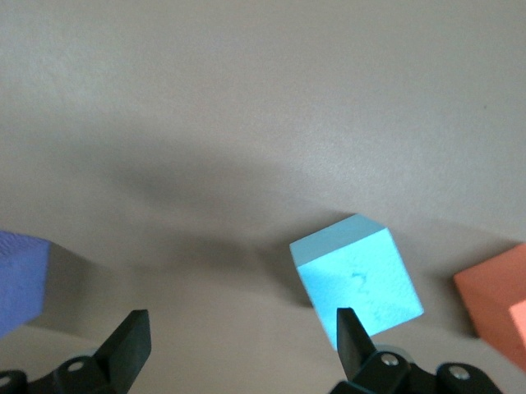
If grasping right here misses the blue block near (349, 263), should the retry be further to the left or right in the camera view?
right
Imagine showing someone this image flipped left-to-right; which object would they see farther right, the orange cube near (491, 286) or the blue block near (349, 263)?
the blue block
